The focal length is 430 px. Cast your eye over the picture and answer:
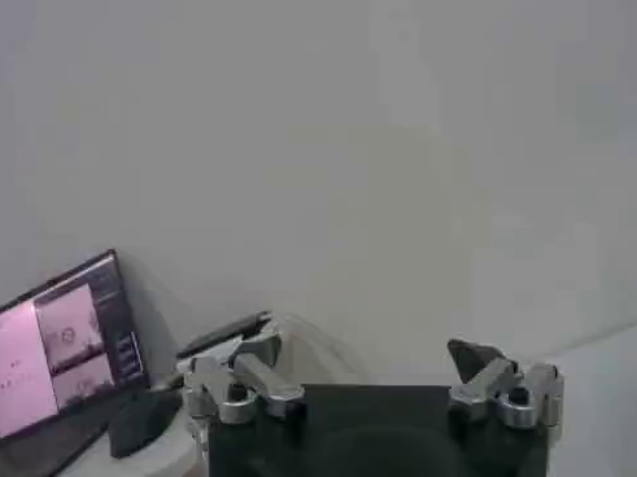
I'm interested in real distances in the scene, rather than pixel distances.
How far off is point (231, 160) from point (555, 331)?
0.574 meters

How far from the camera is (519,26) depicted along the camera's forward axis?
1.812 ft

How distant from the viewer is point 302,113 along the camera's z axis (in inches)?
25.97

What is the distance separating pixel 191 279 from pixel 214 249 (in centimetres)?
7.5

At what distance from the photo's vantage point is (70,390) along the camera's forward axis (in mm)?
786

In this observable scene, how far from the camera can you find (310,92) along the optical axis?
0.650 meters

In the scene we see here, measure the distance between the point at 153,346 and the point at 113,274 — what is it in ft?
0.508

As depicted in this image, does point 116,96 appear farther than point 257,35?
Yes

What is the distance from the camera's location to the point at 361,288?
2.277ft

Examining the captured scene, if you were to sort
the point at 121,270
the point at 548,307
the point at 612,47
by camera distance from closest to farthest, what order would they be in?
the point at 612,47
the point at 548,307
the point at 121,270

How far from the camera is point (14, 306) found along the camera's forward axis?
86.0cm

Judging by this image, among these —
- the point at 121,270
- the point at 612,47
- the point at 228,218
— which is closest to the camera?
the point at 612,47

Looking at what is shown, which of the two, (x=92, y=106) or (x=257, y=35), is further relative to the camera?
(x=92, y=106)

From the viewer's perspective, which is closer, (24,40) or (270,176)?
(270,176)

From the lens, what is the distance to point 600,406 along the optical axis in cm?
48.8

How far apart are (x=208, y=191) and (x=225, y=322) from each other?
0.766 ft

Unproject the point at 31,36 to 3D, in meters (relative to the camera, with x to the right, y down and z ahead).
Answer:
(-0.486, -0.343, 0.755)

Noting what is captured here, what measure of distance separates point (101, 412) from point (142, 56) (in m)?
0.590

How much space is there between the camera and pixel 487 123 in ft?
1.936

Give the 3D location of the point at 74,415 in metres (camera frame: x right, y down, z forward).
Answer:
(-0.429, 0.312, 0.777)

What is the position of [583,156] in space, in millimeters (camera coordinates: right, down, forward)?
(365, -114, 566)

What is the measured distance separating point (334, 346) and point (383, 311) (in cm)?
10.9

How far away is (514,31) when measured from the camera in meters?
0.555
